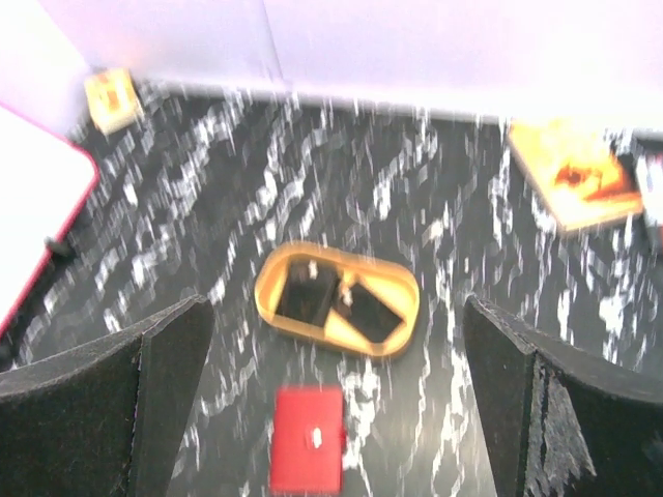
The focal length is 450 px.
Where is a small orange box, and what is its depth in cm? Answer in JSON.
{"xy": [112, 98], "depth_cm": 79.3}
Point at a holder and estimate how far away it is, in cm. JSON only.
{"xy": [308, 440], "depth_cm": 46.6}
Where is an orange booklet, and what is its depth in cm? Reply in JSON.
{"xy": [576, 171], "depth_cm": 59.3}
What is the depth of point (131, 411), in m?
0.095
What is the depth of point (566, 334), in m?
0.512
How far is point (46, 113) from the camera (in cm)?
78.0
